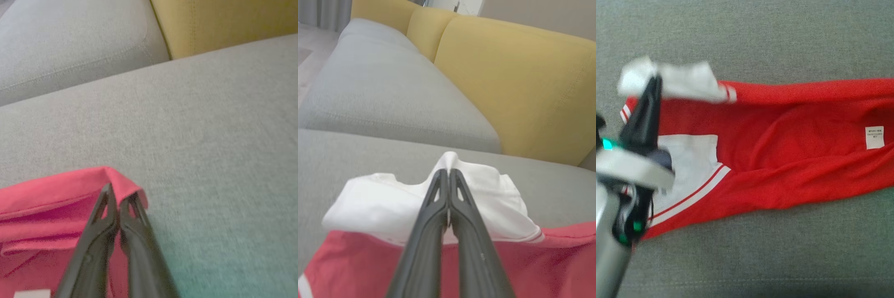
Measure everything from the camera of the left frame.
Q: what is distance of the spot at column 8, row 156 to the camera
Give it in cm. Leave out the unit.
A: 23.5
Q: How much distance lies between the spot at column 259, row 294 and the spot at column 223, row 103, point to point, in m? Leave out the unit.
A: 0.166
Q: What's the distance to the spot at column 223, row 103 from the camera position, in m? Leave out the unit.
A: 0.236
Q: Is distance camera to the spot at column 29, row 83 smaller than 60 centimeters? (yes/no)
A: Yes
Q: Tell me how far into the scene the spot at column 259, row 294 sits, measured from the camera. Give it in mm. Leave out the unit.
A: 127
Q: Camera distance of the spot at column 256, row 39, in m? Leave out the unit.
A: 0.415
